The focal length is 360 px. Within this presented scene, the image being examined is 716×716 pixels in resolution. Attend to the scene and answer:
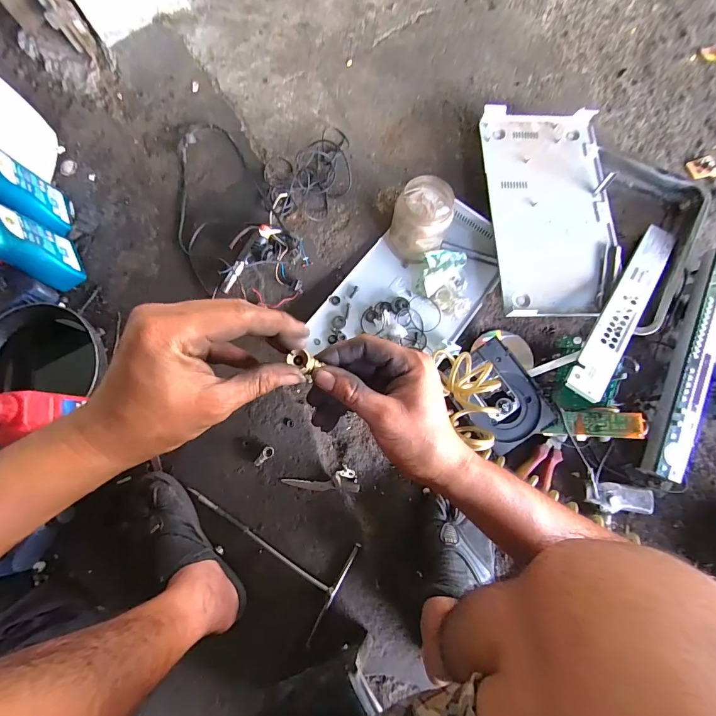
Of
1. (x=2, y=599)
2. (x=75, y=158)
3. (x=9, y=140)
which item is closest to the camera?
(x=2, y=599)

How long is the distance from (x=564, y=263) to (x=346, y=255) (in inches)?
16.09

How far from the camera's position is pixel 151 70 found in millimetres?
813

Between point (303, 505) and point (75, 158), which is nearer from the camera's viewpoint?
point (303, 505)

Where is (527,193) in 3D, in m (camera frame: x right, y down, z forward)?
(0.325, -0.315, 0.696)

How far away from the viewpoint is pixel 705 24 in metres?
0.821

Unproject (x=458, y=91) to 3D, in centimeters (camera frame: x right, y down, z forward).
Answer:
(22.3, -59.3, 80.9)

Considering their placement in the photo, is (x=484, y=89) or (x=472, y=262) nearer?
(x=472, y=262)

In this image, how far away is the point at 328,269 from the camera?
718mm

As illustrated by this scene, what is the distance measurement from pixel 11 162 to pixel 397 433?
878mm

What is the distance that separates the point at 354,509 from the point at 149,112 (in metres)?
0.937

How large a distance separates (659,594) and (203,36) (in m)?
1.166

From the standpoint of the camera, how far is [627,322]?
613 millimetres

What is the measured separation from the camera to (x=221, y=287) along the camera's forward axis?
2.324 ft

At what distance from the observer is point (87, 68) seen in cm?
83.1

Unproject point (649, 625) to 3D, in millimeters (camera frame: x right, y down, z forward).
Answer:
(116, 106, 144)

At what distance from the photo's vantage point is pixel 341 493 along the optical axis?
63.3cm

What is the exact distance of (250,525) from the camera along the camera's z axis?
641 mm

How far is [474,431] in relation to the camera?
62.7cm

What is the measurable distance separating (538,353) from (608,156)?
16.88 inches

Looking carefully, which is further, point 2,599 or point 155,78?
point 155,78

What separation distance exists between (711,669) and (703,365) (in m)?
0.675

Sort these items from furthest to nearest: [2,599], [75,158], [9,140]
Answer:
[75,158] → [9,140] → [2,599]
